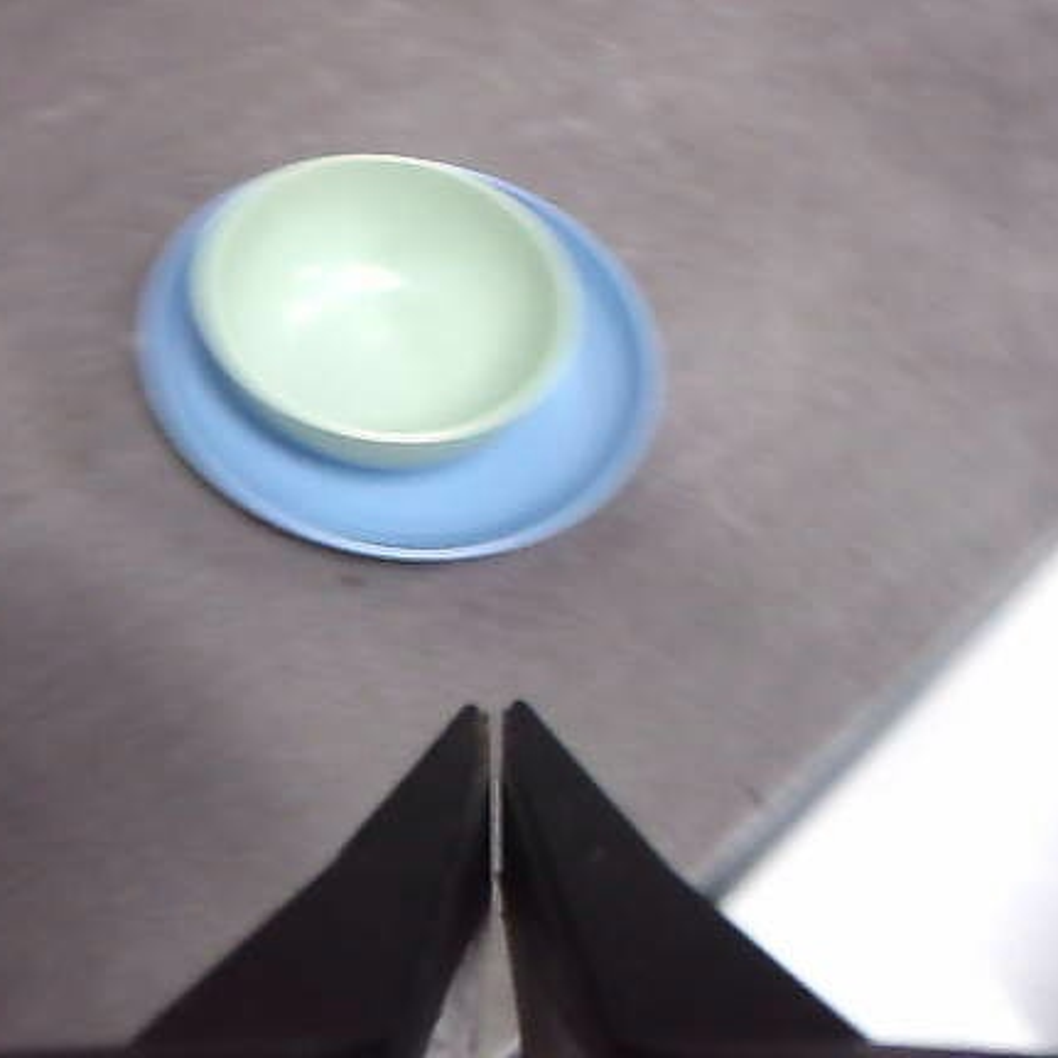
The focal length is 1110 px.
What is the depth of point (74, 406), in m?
0.432
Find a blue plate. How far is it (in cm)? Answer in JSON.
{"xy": [531, 482], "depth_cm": 43.4}
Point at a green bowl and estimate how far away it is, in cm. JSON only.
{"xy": [384, 298], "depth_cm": 47.5}
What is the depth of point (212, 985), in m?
0.073
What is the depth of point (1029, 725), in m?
0.416
